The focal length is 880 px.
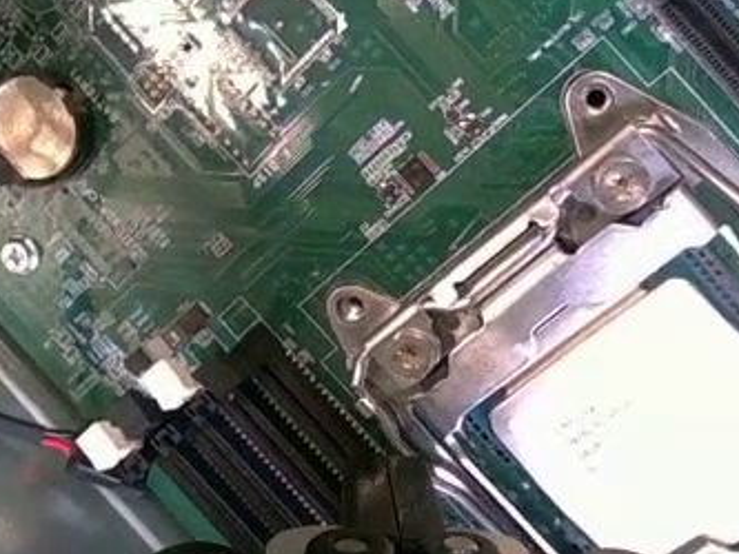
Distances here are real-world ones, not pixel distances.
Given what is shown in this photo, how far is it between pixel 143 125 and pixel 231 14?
0.03 meters

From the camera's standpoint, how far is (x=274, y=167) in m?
0.16

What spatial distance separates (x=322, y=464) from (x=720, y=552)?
7.2 cm

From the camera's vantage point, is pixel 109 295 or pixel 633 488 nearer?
pixel 633 488

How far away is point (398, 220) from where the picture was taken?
156 mm

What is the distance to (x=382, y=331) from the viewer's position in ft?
0.52

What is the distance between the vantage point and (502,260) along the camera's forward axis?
147 millimetres

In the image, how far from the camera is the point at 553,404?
0.495 feet

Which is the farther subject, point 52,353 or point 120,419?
point 52,353

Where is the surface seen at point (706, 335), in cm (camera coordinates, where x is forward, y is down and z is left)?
(14.2, 0.9, -5.3)

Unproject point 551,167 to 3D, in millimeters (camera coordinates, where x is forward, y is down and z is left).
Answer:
(147, -18, -30)

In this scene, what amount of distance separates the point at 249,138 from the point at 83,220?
0.04 meters

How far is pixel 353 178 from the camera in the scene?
0.16m

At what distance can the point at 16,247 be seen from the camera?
0.17 meters

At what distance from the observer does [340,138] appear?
15.4 cm

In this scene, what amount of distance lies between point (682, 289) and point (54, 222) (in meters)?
0.12
